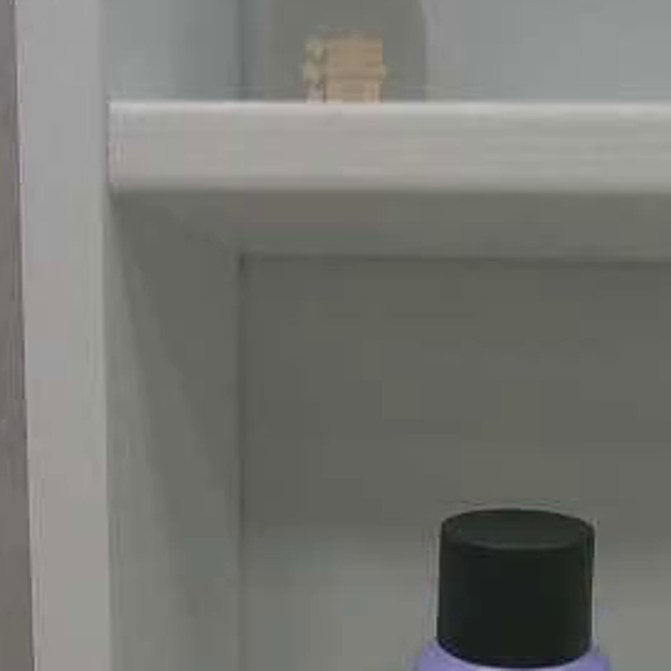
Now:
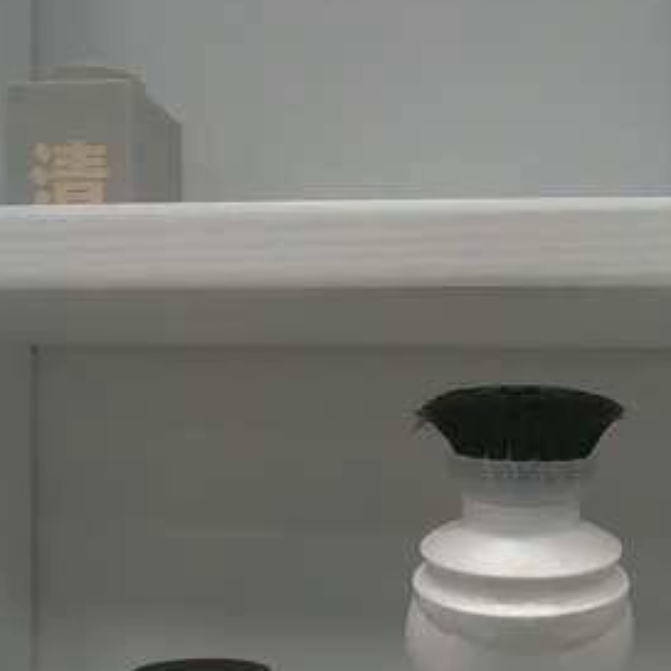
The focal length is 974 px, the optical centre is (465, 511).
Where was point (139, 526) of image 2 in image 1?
[348, 442]
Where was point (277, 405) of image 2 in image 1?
[494, 319]
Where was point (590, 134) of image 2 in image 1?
out of view
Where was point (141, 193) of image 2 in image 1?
[412, 93]
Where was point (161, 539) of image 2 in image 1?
[371, 454]
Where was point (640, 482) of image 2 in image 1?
out of view
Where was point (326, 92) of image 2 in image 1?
out of view
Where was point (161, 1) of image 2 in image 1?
out of view
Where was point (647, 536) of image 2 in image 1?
out of view
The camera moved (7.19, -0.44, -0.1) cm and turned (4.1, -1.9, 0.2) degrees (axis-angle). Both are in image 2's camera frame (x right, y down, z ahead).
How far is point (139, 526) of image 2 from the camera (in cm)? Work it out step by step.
Same point in image 1: (348, 442)
Lens distortion: small
With the camera's turn undone = (348, 442) rotated by (-4.1, 1.9, -0.2) degrees = (381, 512)
Disparity in x = 381 - 139 = 242 px
Pixels from centre = 381 - 465 = -84 px
Depth = (focal length * move right - pixels from centre * move ahead) / disparity = (974 * 7.19 - (-84) * (-0.1)) / 242 = (7003.06 - 8.4) / 242 = 6994.66 / 242 = 28.9 cm
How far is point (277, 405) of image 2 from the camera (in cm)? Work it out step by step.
Same point in image 1: (494, 319)
Lens distortion: small
With the camera's turn undone = (494, 319) rotated by (-4.1, 1.9, -0.2) degrees = (525, 390)
Disparity in x = 525 - 277 = 248 px
Pixels from centre = 525 - 465 = 60 px
Depth = (focal length * move right - pixels from centre * move ahead) / disparity = (974 * 7.19 - 60 * (-0.1)) / 248 = (7003.06 - (-6)) / 248 = 7009.06 / 248 = 28.3 cm
